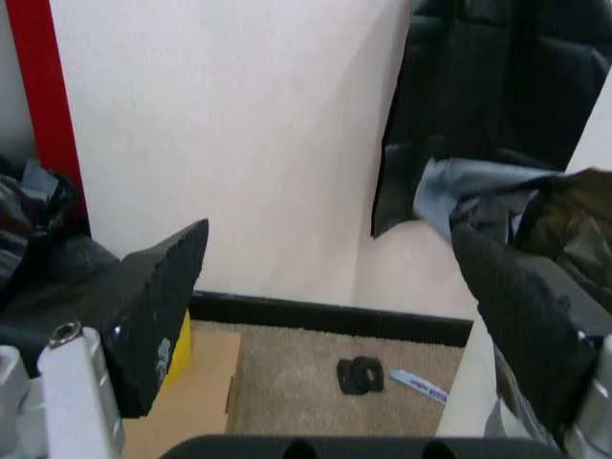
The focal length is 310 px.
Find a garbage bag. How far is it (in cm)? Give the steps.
Location: (502, 76)
Edges: (387, 118), (586, 118)
Span in the image = 586 - 387 = 199 px
Physical span ~ 26.4 cm
Distance = focal length * physical span / span in the image = 310 * 26.4 / 199 = 41.1 cm
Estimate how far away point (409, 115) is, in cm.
42.6
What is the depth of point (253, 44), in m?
0.443
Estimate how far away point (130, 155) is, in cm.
49.5
